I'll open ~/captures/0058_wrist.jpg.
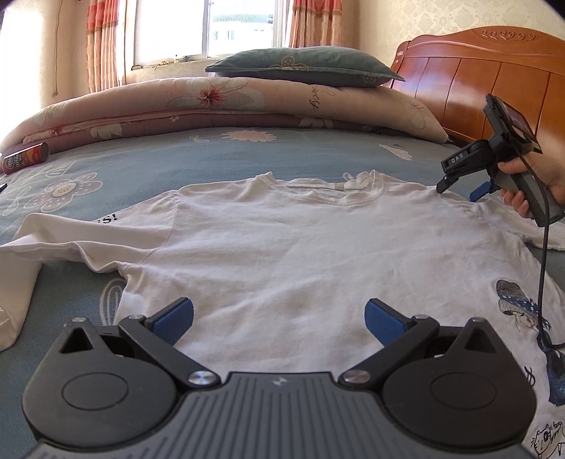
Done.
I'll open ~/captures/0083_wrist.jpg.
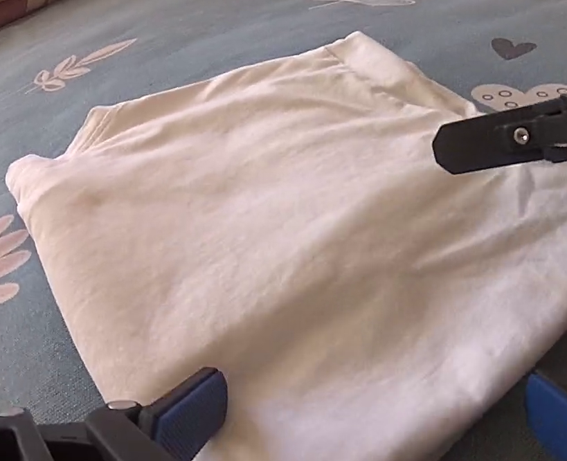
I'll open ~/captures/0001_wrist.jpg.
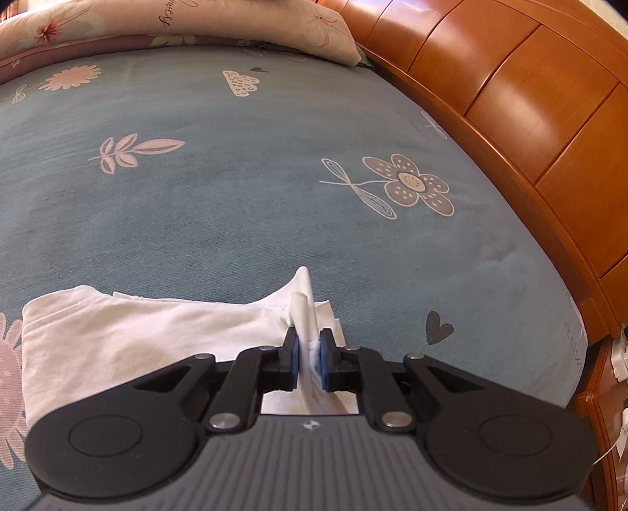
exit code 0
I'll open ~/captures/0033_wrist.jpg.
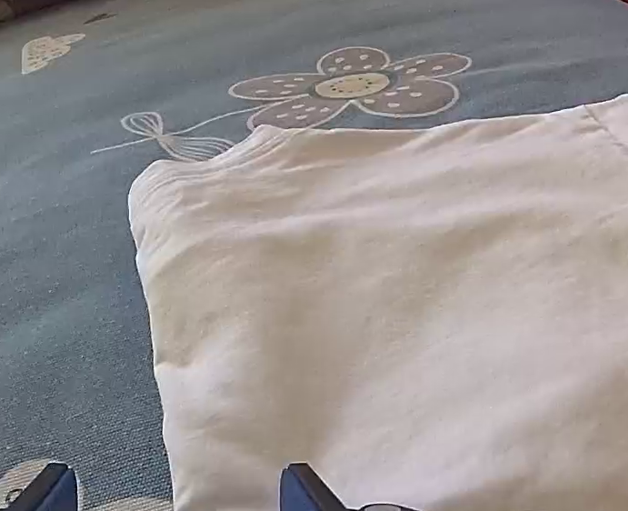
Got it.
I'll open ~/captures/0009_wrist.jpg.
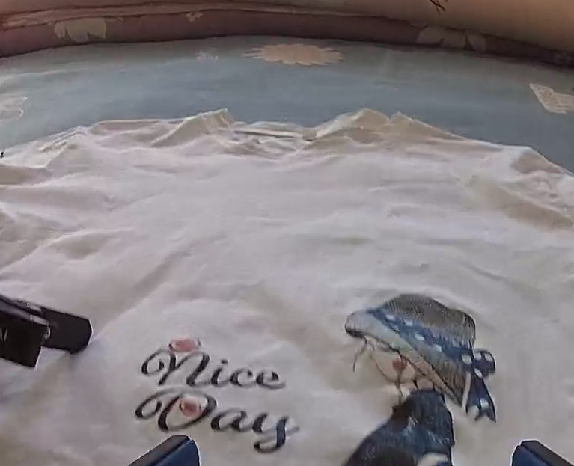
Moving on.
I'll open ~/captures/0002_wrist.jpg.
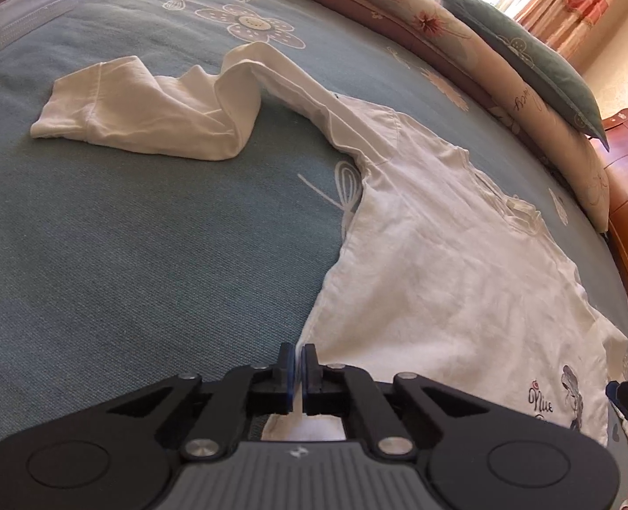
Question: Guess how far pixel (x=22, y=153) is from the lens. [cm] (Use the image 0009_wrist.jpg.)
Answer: 49.6

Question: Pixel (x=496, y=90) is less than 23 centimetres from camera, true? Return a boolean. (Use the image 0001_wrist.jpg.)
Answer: False

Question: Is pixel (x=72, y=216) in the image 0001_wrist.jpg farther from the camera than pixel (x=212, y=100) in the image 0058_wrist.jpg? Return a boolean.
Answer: False

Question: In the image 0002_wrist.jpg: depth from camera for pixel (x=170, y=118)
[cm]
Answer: 19.6

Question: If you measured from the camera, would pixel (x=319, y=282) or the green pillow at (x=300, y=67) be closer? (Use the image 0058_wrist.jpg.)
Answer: pixel (x=319, y=282)

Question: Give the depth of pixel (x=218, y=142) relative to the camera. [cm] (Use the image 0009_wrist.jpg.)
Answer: 49.7

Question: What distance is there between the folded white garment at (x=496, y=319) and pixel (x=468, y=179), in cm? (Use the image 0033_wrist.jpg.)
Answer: 8.3

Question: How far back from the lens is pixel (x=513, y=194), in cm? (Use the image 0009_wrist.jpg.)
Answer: 37.0

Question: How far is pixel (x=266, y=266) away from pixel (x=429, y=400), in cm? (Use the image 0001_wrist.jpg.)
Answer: 20.9

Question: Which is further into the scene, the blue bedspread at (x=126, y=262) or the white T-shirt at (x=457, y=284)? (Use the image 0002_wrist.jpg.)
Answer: white T-shirt

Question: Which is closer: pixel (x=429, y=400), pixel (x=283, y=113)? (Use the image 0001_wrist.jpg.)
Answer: pixel (x=429, y=400)

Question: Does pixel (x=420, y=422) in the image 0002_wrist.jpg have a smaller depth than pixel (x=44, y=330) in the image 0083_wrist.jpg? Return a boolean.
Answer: True

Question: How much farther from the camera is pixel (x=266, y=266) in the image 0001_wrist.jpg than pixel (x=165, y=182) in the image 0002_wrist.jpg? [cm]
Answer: 6.8

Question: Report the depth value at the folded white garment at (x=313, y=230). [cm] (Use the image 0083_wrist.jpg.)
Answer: 19.4

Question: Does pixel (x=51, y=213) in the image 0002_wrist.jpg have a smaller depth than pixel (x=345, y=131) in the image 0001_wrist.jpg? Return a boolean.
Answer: True

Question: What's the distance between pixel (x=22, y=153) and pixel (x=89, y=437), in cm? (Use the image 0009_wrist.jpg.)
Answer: 37.4

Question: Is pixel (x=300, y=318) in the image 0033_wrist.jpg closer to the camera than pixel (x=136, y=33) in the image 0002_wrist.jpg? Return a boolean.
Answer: True

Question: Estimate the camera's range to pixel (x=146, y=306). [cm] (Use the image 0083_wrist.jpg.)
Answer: 17.9

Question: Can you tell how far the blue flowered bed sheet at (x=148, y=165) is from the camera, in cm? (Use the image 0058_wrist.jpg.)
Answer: 43.7

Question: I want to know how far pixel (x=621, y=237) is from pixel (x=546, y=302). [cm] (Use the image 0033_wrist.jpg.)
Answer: 4.5

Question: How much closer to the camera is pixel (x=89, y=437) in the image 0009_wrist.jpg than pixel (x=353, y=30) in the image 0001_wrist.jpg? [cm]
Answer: 66.5

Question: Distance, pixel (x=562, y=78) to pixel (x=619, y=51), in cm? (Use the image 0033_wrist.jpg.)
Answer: 7.8

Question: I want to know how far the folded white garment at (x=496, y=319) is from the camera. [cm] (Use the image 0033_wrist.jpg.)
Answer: 19.7

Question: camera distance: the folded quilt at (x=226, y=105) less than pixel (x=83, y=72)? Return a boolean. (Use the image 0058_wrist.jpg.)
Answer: True

